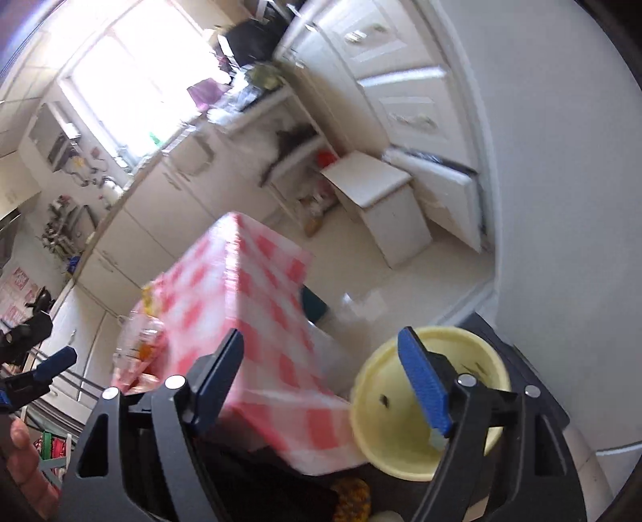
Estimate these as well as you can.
> What's the camera depth reading for the surface at <197, 227>?
approx. 128.2 centimetres
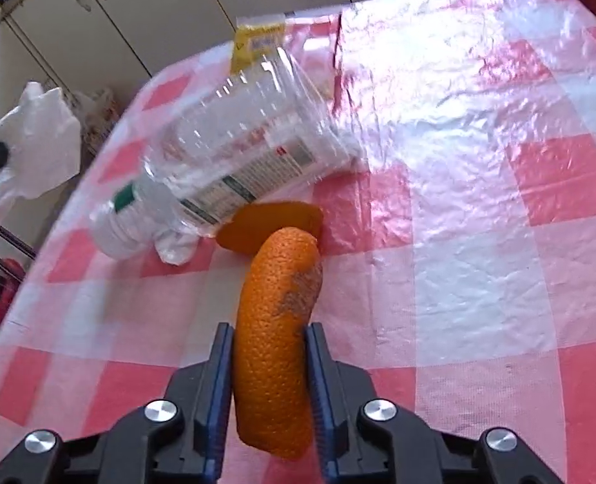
> What's the camera depth reading for the surface at <54, 454>?
approx. 5.7 centimetres
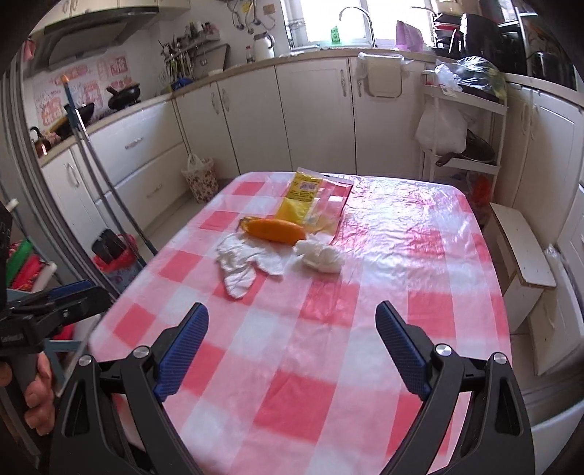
> What's the camera depth reading for the surface at <252, 249>?
approx. 30.2 centimetres
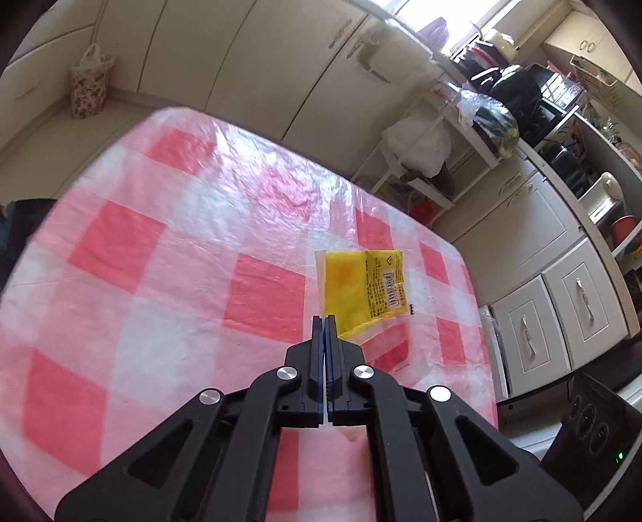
> What's the camera depth reading for the surface at <497, 294>?
approx. 68.9 centimetres
